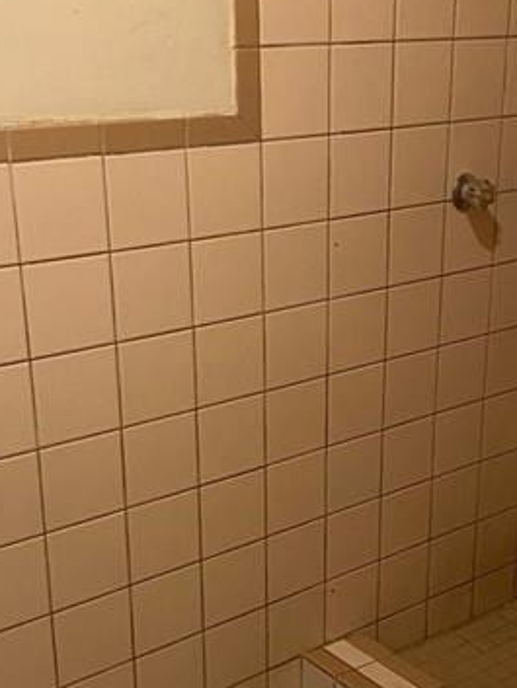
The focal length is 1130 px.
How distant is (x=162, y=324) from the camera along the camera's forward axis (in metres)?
1.83

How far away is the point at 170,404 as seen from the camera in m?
1.87

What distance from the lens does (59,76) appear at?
1.65m

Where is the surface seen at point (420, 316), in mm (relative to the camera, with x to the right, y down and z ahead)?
(310, -51, 2161)

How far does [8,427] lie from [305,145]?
26.6 inches

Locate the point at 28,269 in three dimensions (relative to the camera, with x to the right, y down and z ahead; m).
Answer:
(-0.33, -0.10, 1.67)

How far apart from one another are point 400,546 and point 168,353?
730 millimetres

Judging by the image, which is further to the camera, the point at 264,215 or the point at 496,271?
the point at 496,271

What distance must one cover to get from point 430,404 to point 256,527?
45 cm

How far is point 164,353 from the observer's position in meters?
1.84

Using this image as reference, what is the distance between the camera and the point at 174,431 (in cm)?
188

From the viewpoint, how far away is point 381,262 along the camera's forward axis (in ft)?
6.79

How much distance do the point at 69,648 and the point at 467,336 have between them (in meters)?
0.98

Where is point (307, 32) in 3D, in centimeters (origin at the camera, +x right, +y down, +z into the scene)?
(8, -50, 187)

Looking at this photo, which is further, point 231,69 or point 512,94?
point 512,94

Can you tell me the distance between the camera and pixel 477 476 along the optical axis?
7.75 feet

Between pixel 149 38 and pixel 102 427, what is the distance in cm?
59

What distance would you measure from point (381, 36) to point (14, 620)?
44.8 inches

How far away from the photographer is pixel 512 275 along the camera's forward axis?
7.53 feet

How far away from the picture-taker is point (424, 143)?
207 cm
